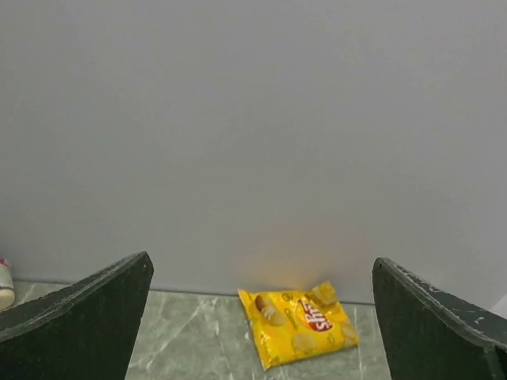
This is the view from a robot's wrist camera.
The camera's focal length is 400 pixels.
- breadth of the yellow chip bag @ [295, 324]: 5.7 in
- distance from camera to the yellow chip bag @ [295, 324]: 31.2 in
